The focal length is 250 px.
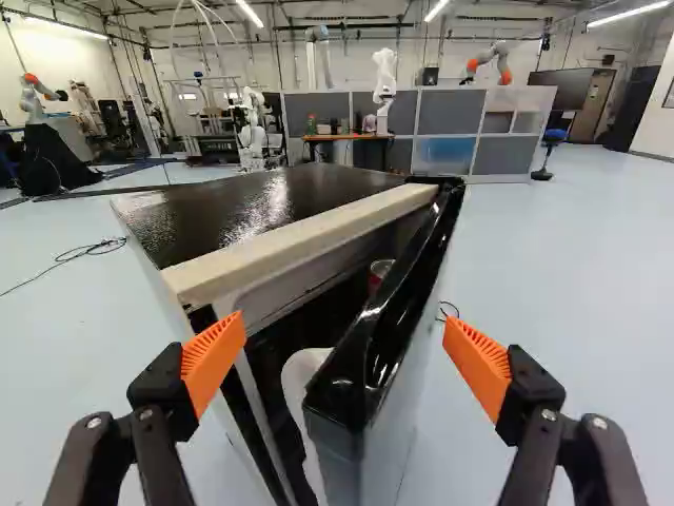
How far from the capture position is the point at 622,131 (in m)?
5.988

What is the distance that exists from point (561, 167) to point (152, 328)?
646.5cm

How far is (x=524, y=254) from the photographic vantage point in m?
1.914

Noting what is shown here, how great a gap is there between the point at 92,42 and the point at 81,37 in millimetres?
229

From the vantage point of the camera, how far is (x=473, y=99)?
3.233 meters

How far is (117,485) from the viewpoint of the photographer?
96 millimetres

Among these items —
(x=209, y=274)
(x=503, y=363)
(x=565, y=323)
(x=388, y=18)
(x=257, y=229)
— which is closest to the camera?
(x=503, y=363)

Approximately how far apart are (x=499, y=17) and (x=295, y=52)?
5.547m

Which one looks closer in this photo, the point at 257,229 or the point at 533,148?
the point at 257,229

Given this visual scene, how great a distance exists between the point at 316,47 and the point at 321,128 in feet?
3.917

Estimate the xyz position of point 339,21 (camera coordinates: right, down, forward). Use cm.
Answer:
(-19.8, -650.3, 662.2)

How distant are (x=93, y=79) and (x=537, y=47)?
1129.0cm

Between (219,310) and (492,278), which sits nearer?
(219,310)

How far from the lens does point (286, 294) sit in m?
0.386

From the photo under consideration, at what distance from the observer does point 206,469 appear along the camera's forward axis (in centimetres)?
76.6

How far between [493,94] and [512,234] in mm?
2214

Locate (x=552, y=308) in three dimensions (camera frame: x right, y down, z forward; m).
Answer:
(1.140, 0.248, 1.382)

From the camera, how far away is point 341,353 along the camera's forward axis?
6.80 inches

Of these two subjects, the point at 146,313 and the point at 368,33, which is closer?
the point at 146,313

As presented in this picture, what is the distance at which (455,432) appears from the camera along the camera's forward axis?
847mm

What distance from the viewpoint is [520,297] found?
4.819 ft

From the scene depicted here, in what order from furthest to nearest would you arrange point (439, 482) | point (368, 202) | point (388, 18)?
point (388, 18) → point (439, 482) → point (368, 202)

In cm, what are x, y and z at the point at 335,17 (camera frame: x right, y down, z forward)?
(-30.7, -654.4, 654.2)
